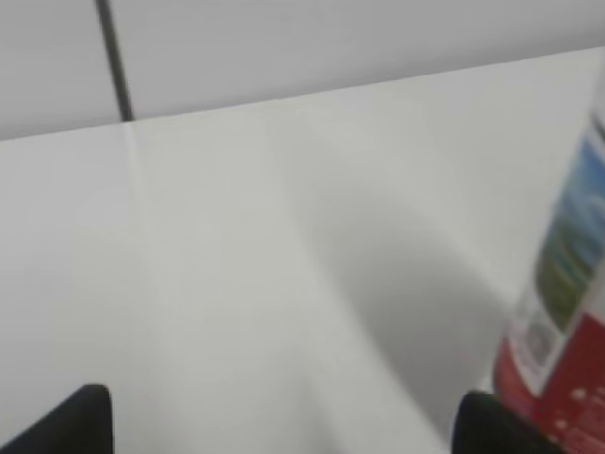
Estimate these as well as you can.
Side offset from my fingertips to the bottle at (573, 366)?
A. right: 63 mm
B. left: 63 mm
A
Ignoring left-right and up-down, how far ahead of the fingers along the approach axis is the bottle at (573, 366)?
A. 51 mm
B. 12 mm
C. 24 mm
B
